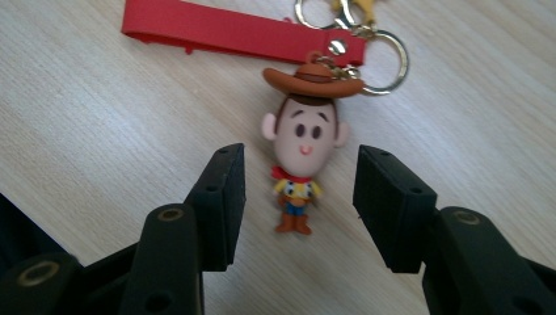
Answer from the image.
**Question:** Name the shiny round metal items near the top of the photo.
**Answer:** Key rings

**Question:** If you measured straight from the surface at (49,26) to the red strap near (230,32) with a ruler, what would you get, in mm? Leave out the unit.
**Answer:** 86

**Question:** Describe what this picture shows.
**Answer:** A keychain with a small cowboy figurine and a red strap lies on a light wood-grain surface, with the figurine between two black gripper fingers.

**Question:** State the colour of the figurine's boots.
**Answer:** Brown

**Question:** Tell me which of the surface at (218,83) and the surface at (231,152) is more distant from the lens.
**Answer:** surface at (218,83)

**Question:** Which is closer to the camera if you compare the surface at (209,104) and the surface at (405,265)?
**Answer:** surface at (405,265)

